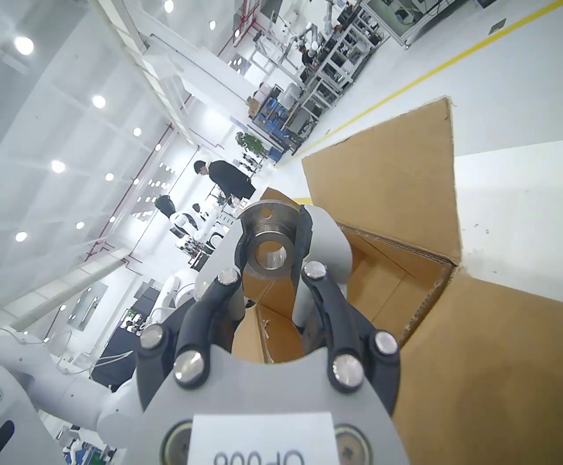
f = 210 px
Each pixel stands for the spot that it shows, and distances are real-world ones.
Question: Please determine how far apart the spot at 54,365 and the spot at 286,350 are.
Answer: 45.9 centimeters

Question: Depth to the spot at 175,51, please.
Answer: 483.4 centimeters

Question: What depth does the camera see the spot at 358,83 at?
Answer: 378.7 centimeters

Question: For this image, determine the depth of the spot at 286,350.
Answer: 35.1 centimeters

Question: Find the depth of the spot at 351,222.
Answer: 30.1 centimeters

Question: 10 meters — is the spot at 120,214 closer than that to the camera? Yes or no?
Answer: yes

